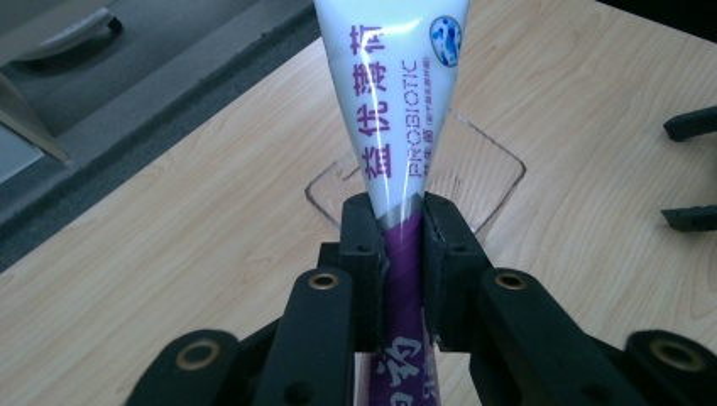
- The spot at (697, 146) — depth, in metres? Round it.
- Looks like 0.33 metres.
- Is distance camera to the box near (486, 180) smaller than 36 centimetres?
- yes
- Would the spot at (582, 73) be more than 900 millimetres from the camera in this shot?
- no
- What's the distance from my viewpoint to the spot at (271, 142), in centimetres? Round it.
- About 39 centimetres from the camera.
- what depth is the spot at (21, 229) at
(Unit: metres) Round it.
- 1.12 metres from the camera.
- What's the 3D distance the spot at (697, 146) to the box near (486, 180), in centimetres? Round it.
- It's about 23 centimetres.
